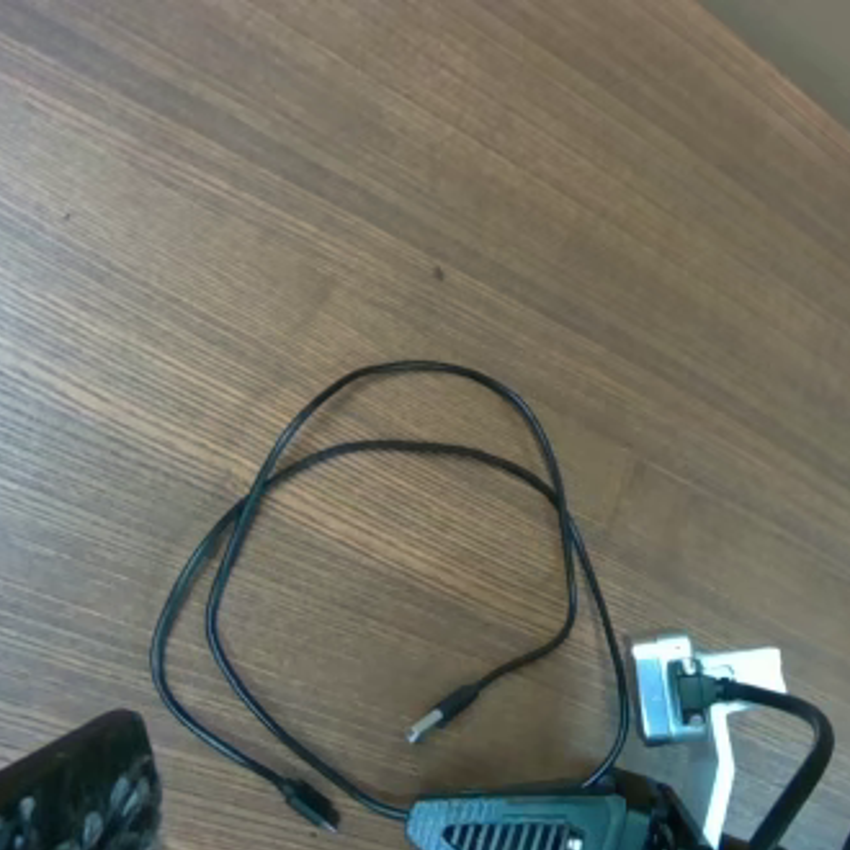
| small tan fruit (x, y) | no small tan fruit in view |
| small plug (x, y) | (310,804) |
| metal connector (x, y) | (428,725) |
